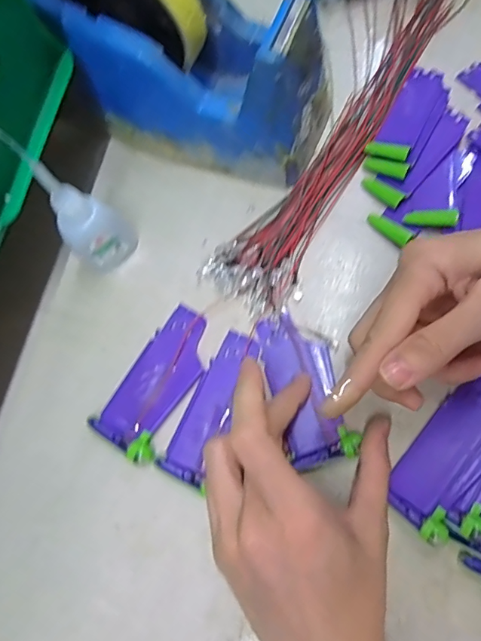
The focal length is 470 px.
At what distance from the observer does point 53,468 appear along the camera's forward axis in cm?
27.6

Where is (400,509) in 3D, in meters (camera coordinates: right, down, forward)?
(0.085, 0.099, 0.241)

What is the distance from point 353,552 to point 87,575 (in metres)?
0.147

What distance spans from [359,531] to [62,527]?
0.162 m

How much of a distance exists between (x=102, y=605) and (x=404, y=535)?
0.164m

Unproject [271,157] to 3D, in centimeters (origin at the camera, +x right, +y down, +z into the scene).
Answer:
(1.9, -9.9, 28.9)

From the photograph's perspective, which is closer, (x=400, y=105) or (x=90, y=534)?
(x=90, y=534)

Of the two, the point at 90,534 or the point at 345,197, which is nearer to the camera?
the point at 90,534

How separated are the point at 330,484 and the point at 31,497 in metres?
0.167

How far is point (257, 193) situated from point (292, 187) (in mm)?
24

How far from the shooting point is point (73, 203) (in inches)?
10.22

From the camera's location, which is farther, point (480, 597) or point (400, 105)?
point (400, 105)

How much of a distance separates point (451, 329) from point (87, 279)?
220 millimetres

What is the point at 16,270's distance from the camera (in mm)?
271

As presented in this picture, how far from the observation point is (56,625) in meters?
0.255

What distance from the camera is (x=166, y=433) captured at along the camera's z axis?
275mm

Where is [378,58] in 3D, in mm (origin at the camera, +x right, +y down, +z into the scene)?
(98, -184, 329)

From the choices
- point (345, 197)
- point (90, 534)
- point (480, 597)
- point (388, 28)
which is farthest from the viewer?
point (388, 28)

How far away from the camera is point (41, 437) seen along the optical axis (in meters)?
0.284

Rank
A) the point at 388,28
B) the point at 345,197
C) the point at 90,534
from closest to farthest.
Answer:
the point at 90,534
the point at 345,197
the point at 388,28

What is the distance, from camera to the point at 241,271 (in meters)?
0.287

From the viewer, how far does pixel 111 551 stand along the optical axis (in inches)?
10.36

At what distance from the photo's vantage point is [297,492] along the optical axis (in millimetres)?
201
